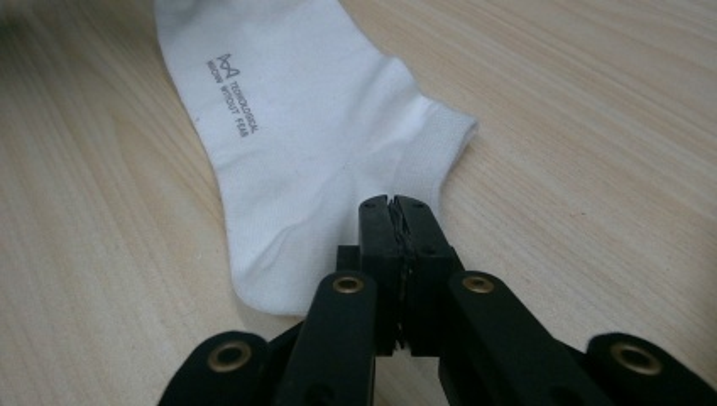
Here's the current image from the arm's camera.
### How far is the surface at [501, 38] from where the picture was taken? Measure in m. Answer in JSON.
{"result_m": 0.16}

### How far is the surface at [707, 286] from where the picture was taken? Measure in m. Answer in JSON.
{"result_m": 0.11}

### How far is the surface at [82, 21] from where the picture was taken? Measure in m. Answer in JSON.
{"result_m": 0.18}

